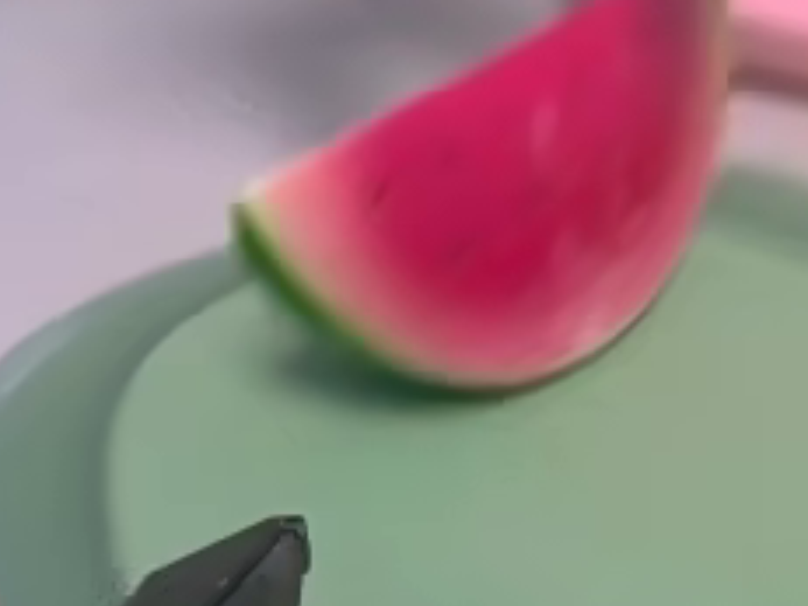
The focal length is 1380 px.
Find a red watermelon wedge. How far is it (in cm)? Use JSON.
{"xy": [480, 236], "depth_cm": 23.6}
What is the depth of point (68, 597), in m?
0.214
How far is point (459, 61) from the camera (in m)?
0.376
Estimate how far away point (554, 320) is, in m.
0.250
